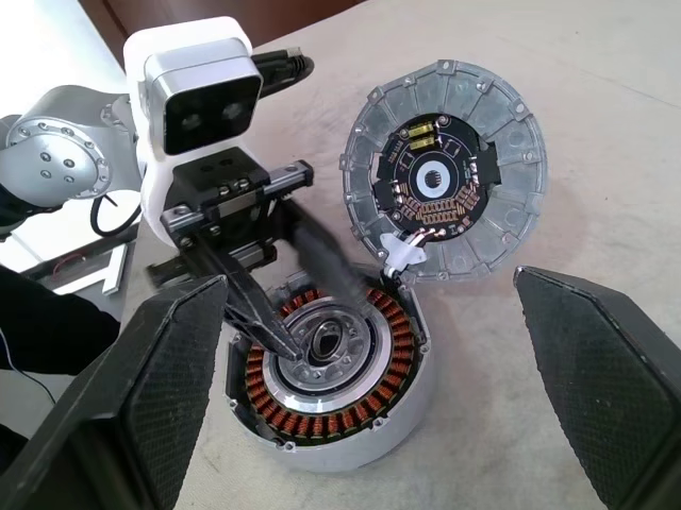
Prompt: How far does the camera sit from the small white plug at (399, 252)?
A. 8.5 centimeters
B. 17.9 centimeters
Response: B

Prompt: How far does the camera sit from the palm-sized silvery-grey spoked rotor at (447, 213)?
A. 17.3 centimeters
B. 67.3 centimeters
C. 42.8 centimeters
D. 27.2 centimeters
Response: A

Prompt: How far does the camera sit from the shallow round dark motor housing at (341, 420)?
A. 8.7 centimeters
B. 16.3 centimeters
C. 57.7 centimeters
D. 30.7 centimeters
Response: B

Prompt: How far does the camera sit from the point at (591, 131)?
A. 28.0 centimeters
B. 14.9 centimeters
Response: A

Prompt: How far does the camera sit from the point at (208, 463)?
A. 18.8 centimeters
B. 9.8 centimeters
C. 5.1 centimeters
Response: A

